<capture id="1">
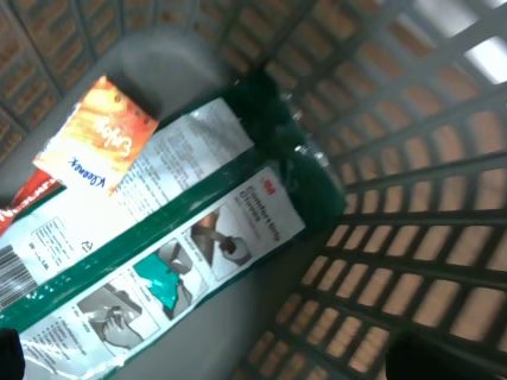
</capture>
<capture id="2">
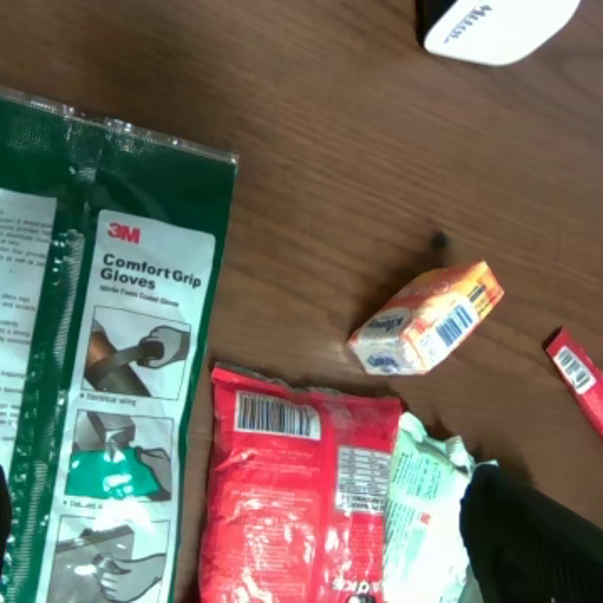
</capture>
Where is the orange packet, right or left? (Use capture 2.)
right

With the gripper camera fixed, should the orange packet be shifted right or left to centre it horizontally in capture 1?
right

